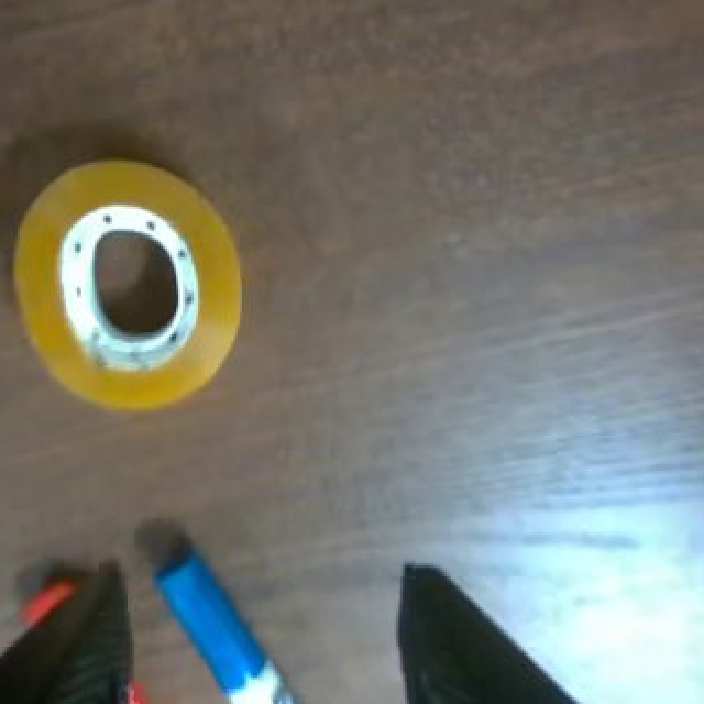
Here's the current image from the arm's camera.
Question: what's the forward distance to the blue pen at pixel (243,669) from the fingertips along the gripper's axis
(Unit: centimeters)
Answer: 6.5 centimeters

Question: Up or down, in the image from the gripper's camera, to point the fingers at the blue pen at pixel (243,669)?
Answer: Down

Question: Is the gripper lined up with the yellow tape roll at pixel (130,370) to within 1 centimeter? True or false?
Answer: False

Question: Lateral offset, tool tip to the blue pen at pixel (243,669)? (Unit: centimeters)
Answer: 0.7 centimeters left

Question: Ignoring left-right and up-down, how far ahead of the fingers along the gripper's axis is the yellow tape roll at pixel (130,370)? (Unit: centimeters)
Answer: 7.8 centimeters

